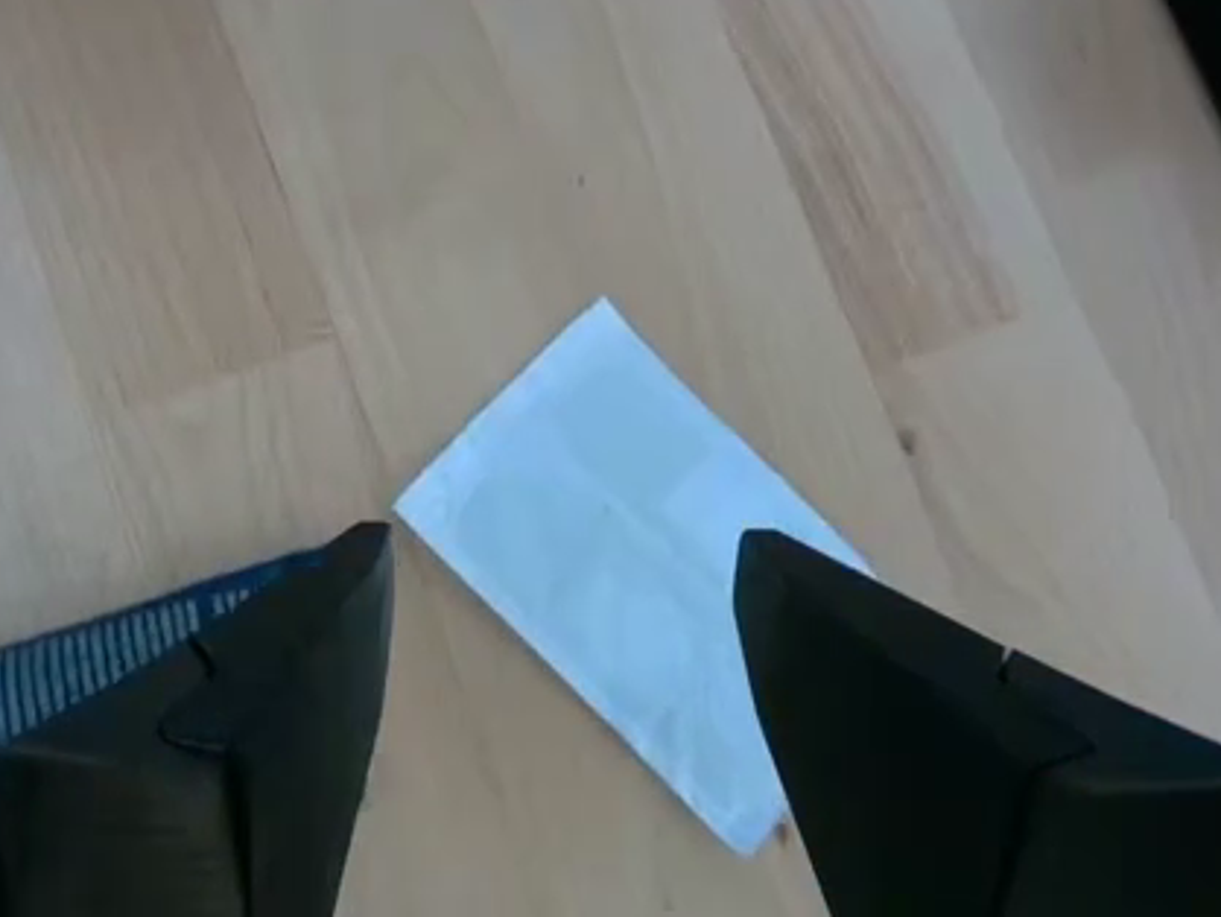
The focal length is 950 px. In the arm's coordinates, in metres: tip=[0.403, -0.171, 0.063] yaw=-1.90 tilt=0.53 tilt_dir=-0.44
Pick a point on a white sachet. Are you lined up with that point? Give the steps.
White sachet: at (626, 553)
Spot straight below the gripper: (511, 567)
Offset right in the image ~ 0.021 m
Offset up in the image ~ 0.002 m
Image right, in the arm's axes = (cos(yaw), sin(yaw)) = (cos(-1.90), sin(-1.90)) = (-0.323, -0.946)
Image up, in the arm's axes = (-sin(yaw), cos(yaw)) = (0.946, -0.323)
Move = offset right * image right + offset up * image up = 0.021 * (-0.323, -0.946) + 0.002 * (0.946, -0.323) = (-0.005, -0.021) m
Goal = tip + move = (0.403, -0.171) + (-0.005, -0.021) = (0.398, -0.192) m
Length of the move = sqrt((-0.005)**2 + (-0.021)**2) = 0.022 m
Lined up (within 0.02 m)? 0.022 >= 0.02, so no
